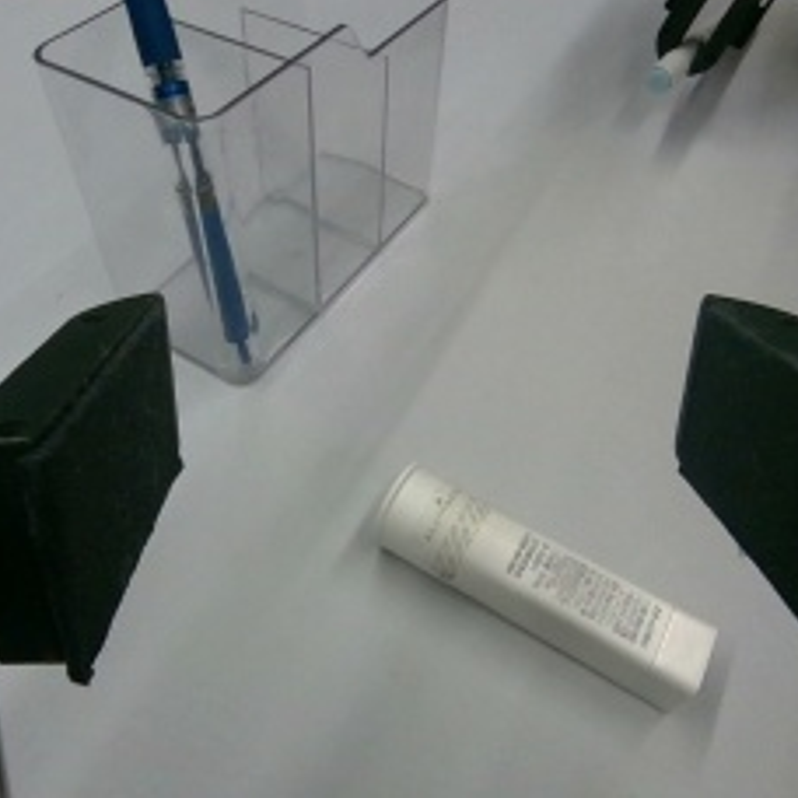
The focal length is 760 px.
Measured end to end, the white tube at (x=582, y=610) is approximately 8.8 centimeters.
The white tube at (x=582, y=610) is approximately 2.3 centimeters in width.
